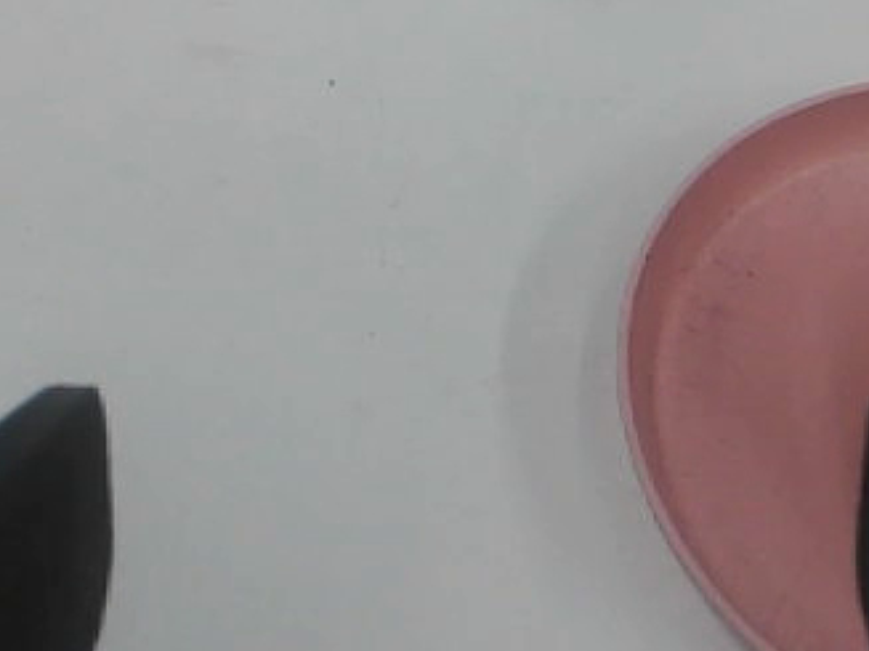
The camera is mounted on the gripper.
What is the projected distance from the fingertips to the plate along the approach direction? That'd be 24.8 centimetres.
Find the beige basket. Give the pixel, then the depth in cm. This photo doesn't show any beige basket.
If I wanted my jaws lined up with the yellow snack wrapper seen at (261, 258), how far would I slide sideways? No yellow snack wrapper in view, so I can't say.
